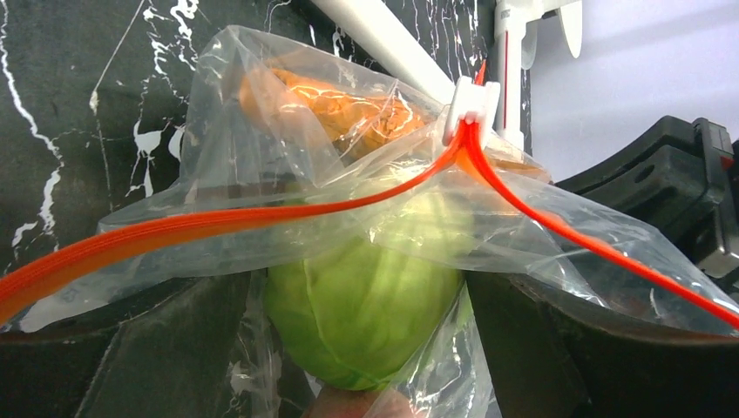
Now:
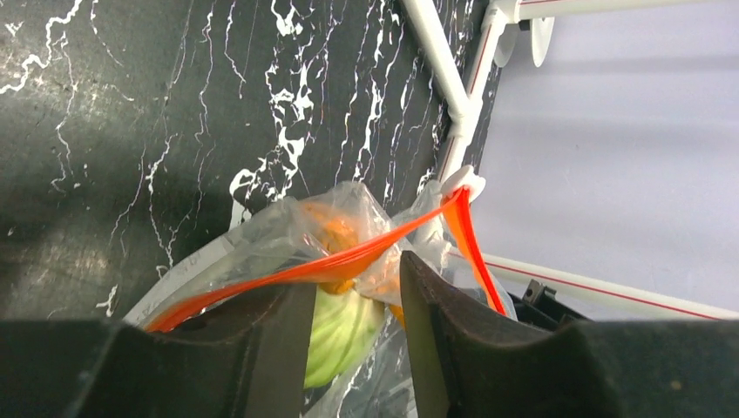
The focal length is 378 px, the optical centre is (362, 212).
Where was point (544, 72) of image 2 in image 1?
[584, 58]
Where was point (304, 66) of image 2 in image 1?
hidden
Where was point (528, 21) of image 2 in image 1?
[553, 10]
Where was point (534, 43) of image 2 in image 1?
[566, 29]
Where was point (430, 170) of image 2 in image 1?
hidden
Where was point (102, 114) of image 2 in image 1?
out of view
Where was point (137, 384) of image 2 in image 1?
on the gripper
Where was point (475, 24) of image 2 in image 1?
[486, 36]
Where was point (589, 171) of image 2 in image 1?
hidden
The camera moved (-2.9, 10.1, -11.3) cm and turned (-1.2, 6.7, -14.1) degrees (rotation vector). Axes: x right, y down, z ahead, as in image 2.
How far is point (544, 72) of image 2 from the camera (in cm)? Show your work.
Same point in image 1: (584, 58)
Lens distortion: small
Corrected for the turn = (584, 58) rotated by (1.2, -6.7, 14.1) degrees = (559, 109)
Shift in y = 109 - 72 = 37 px
Pixels from centre = 109 - 212 = -103 px
Depth = (focal length * move down - pixels from centre * move ahead) / shift = (378 * 10.1 - (-103) * (-11.3)) / 37 = (3817.8 - 1163.9) / 37 = 2653.9 / 37 = 71.7 cm
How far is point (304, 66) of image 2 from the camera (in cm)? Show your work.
Same point in image 1: hidden, so can't triangulate
Estimated depth ~ 27.1 cm
